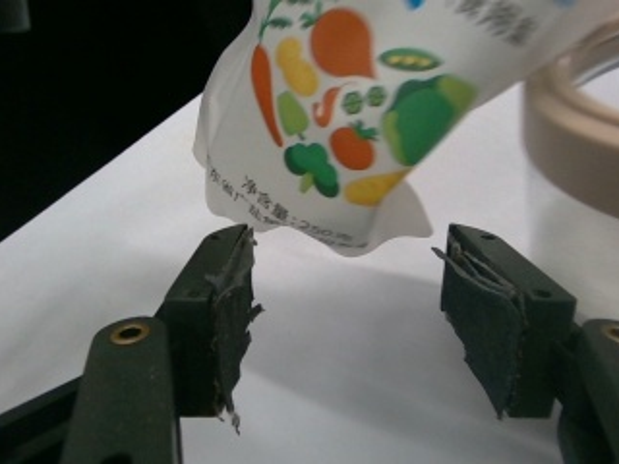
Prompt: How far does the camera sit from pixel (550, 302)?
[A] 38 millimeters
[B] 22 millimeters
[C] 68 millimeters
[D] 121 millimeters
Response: C

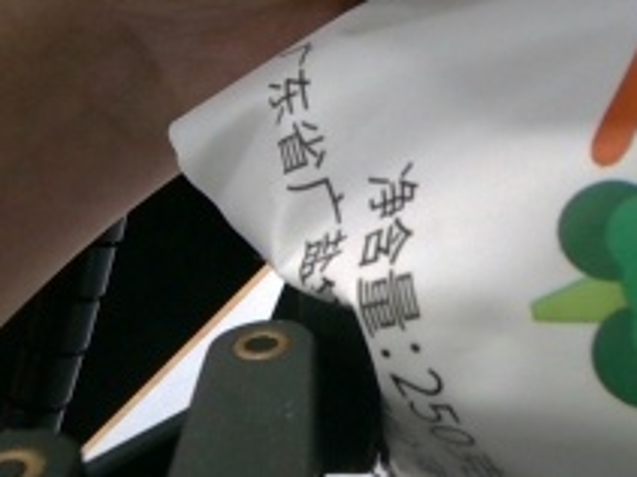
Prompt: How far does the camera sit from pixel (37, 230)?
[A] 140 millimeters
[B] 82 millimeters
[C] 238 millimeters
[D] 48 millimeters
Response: A

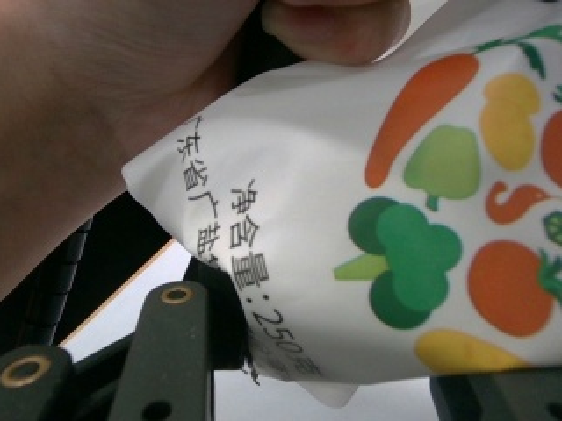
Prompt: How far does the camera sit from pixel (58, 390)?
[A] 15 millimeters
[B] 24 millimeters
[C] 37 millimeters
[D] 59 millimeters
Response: D

